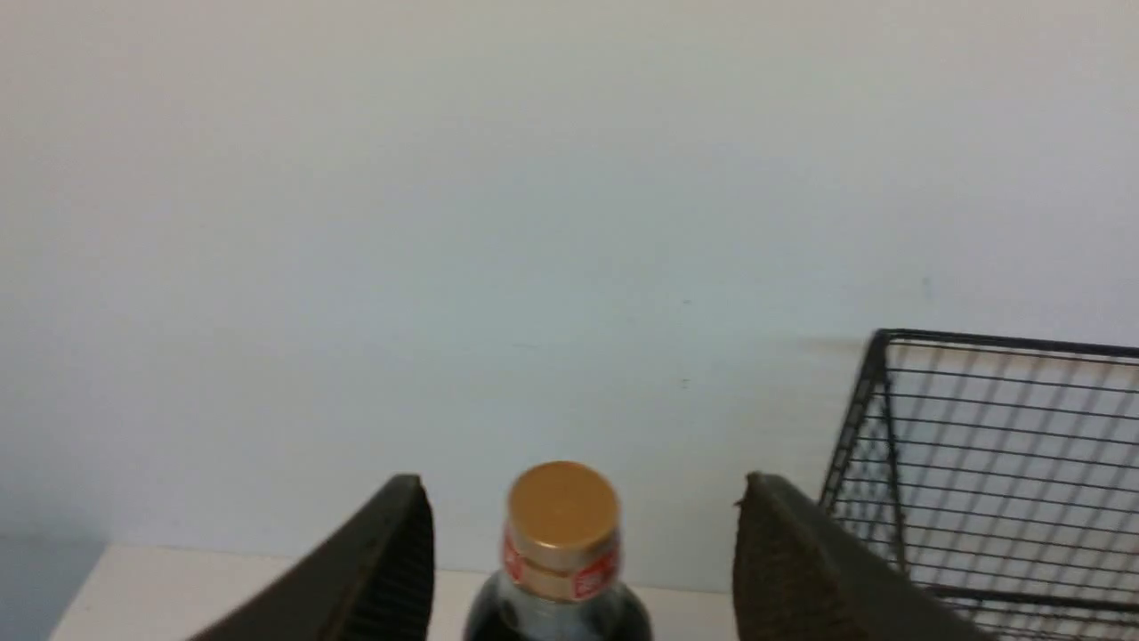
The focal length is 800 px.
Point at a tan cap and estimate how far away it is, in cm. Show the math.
Pixel: (563, 513)
Endpoints: (561, 461), (561, 599)
Apparent size = 599 − 461 = 138 px
True size ≈ 3.8 cm
Distance from the camera = focal length × true size ÷ apparent size = 800 × 3.8 ÷ 138 = 22.0 cm
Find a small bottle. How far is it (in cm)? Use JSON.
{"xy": [555, 597], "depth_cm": 21.8}
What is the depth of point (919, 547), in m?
0.446
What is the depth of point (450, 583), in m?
0.497
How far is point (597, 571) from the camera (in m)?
0.216
